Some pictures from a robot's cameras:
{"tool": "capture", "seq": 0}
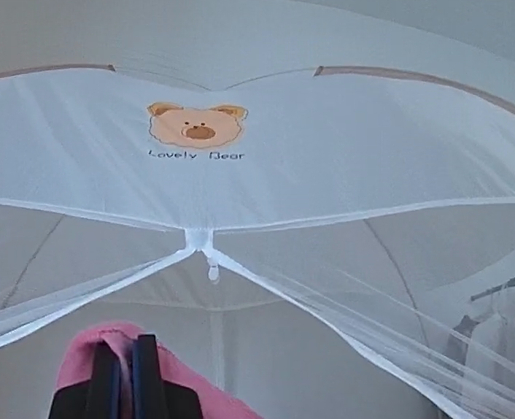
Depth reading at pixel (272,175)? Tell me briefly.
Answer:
About 0.60 m from the camera.
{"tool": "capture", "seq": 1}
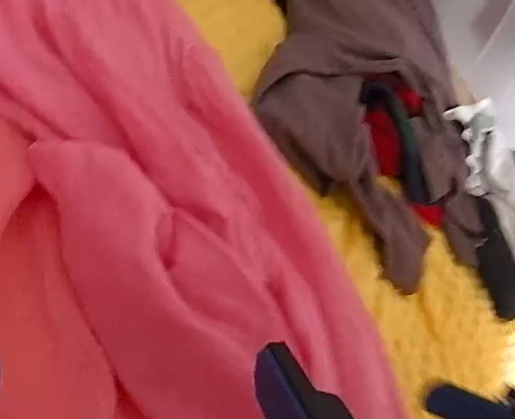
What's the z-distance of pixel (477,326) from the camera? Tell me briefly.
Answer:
Estimated at 0.44 m.
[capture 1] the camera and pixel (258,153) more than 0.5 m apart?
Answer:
Nope
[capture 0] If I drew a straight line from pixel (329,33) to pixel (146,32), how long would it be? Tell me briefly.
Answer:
They're about 0.87 m apart.
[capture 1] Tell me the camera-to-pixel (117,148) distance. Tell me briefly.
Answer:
About 0.21 m from the camera.
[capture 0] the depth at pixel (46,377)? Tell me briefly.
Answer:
Somewhere near 1.22 m.
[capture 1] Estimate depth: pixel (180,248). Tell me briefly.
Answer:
Roughly 0.19 m.
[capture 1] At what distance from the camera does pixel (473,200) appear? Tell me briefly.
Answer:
Looks like 0.53 m.
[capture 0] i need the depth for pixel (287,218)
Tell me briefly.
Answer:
0.54 m, roughly.
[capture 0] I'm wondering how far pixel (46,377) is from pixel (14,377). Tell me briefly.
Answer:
Just about 0.11 m.
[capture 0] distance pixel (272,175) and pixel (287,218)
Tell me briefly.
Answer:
I'd say 0.08 m.
